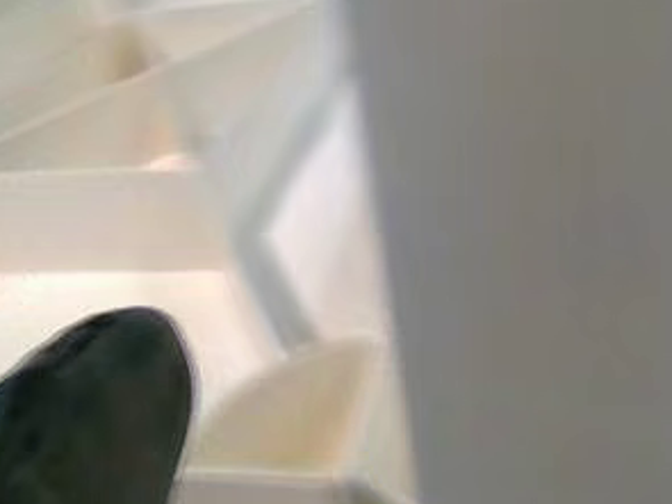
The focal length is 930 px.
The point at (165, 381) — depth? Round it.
Roughly 9 cm.
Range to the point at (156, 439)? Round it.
Approximately 9 cm.
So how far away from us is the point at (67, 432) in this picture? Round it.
Roughly 7 cm from the viewpoint.
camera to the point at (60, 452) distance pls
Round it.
7 cm.
